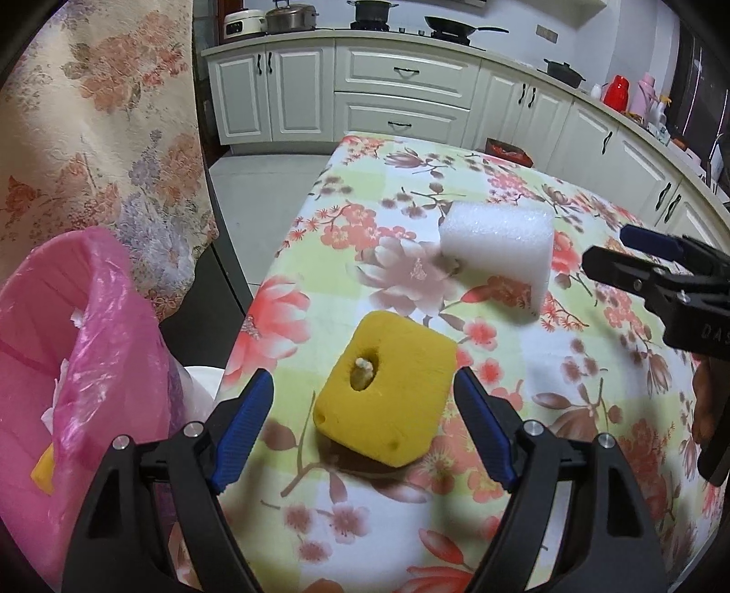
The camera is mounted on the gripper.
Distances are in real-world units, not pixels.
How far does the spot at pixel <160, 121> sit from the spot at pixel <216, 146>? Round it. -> 165 cm
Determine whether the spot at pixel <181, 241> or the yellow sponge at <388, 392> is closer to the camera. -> the yellow sponge at <388, 392>
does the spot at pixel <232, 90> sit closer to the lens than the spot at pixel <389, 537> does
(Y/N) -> N
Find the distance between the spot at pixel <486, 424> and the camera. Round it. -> 8 cm
